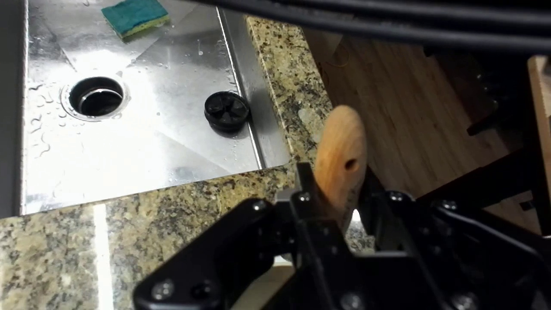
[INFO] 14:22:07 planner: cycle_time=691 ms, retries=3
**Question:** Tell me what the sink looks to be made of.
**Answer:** The sink seems to be made of stainless steel.

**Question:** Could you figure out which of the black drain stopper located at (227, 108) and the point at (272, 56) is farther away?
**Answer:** black drain stopper located at (227, 108)

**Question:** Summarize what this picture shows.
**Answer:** A black gripper holds a wooden object with a rounded end and a small hole over a kitchen counter, beside a metal sink containing a sponge and a black stopper.

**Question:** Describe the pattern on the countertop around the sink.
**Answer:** speckled brown, tan and black

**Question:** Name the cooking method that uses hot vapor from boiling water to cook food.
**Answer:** steaming

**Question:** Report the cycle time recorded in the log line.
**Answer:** The recorded cycle time is 691 ms.

